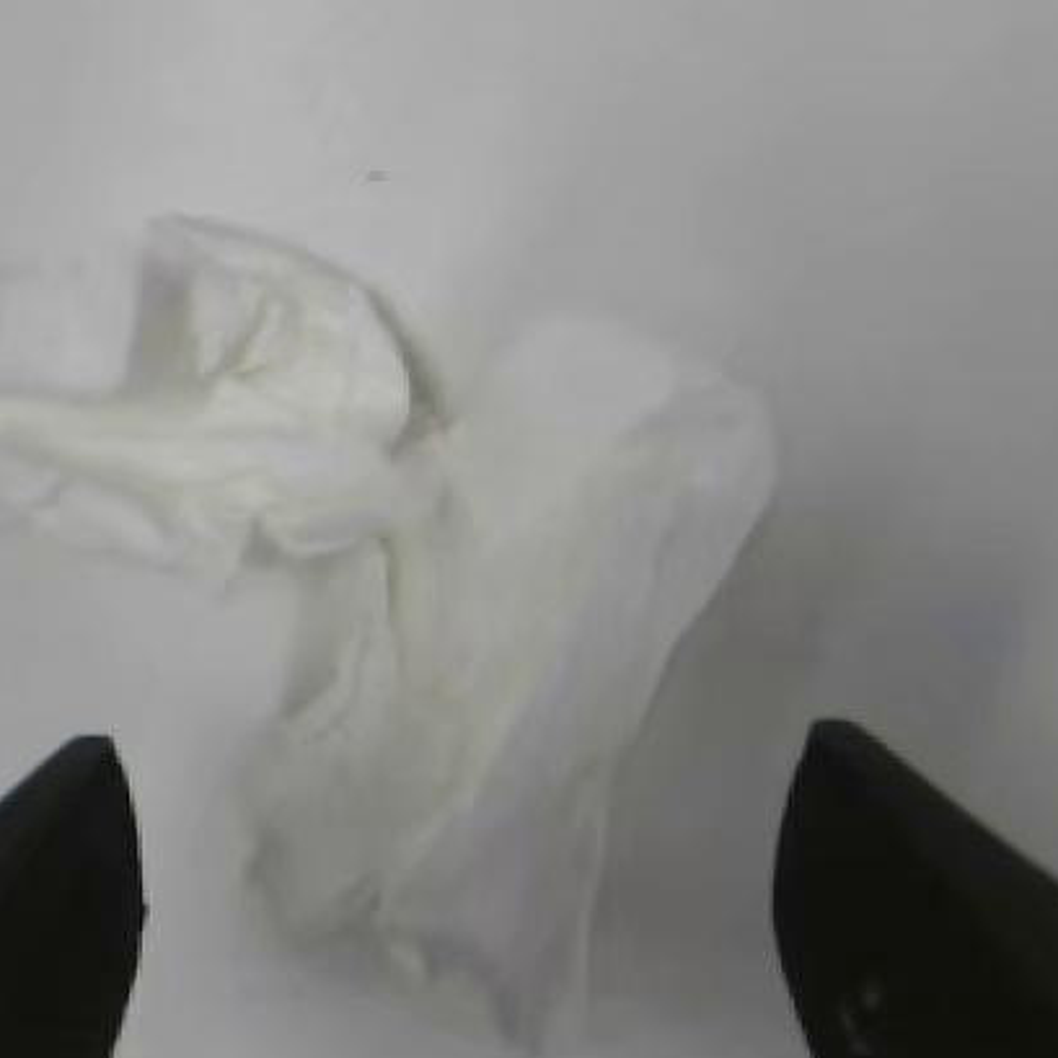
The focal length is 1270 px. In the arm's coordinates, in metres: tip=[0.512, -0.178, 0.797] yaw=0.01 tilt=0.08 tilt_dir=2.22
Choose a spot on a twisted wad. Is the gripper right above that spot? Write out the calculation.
Twisted wad: at (448, 673)
Going straight down, the gripper lands at: (471, 747)
Error right in the image ≈ -0.003 m
Error up in the image ≈ 0.008 m
Image right, in the arm's axes = (cos(yaw), sin(yaw)) = (cos(0.01), sin(0.01)) = (1.000, 0.010)
Image up, in the arm's axes = (-sin(yaw), cos(yaw)) = (-0.010, 1.000)
Move = error right × image right + error up × image up = -0.003 × (1.000, 0.010) + 0.008 × (-0.010, 1.000) = (-0.003, 0.008) m
Goal = tip + move = (0.512, -0.178) + (-0.003, 0.008) = (0.509, -0.170) m
Distance to move = √((-0.003)² + 0.008²) = 0.009 m
Lined up (within 0.02 m)? 0.009 < 0.02, so yes
